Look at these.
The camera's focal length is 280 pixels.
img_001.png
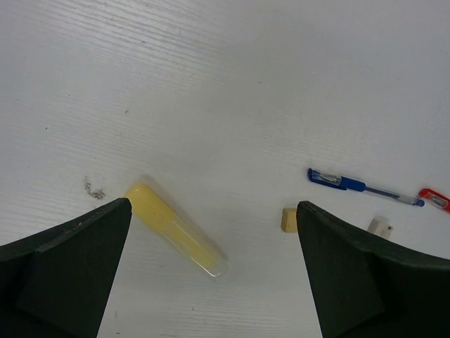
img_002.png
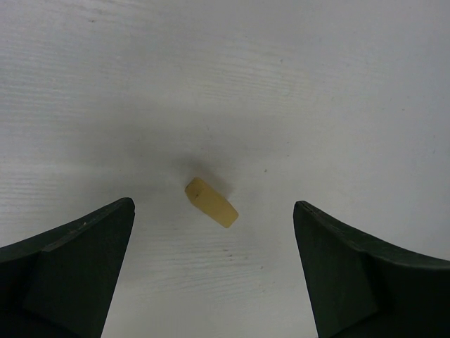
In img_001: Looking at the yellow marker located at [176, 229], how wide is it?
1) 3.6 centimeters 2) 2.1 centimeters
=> 2) 2.1 centimeters
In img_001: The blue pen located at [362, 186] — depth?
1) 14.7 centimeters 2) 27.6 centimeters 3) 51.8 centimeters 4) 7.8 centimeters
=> 2) 27.6 centimeters
